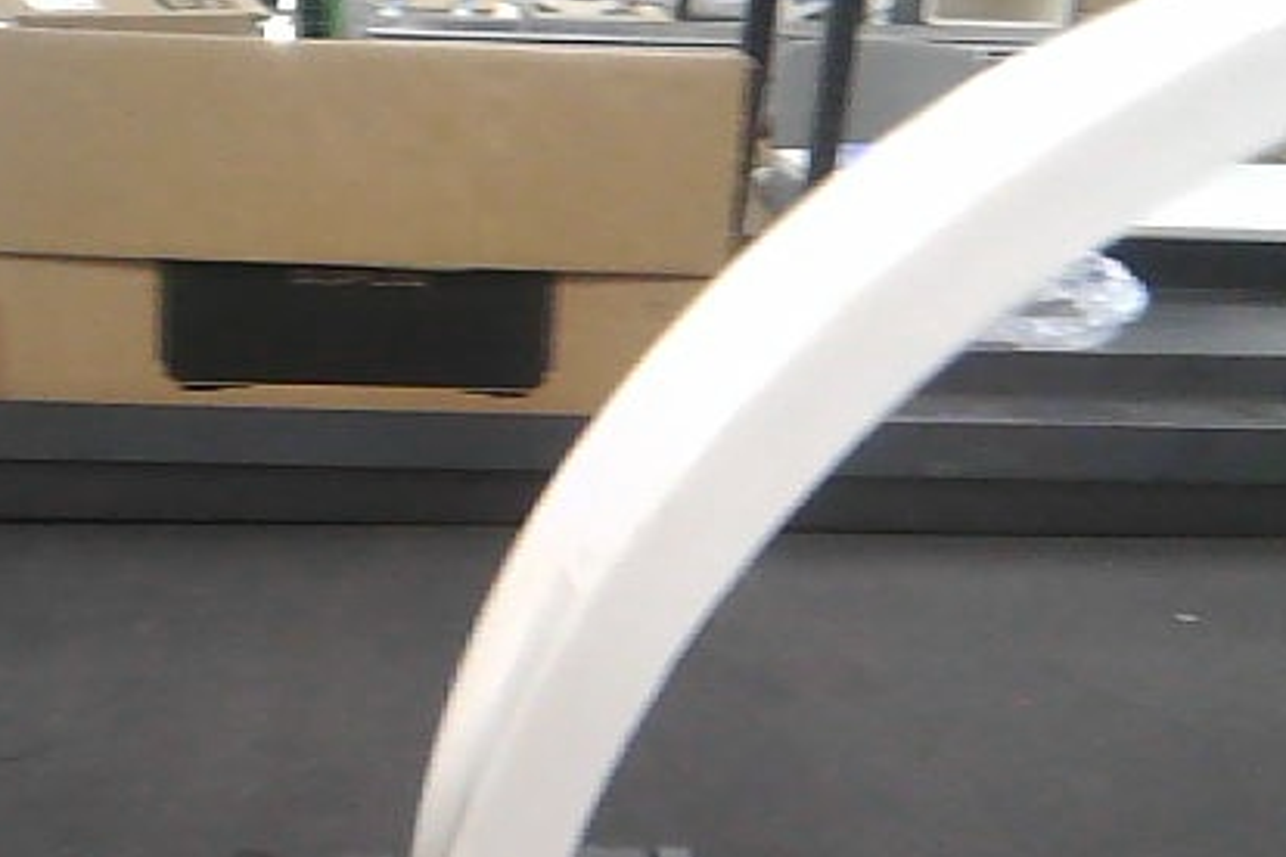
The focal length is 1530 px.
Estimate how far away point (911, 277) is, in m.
0.081
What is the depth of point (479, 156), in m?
0.914
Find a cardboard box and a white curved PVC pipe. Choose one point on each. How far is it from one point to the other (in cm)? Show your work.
Cardboard box: pixel (262, 225), depth ≈ 91.9 cm
White curved PVC pipe: pixel (1042, 156), depth ≈ 8.1 cm
Offset across the image ≈ 20.4 cm
Depth offset = 91.9 − 8.1 = 83.8 cm
Distance = √(offset across the image² + depth offset²) = √(20.4² + 83.8²) = 86.2 cm
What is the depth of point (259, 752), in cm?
72.4
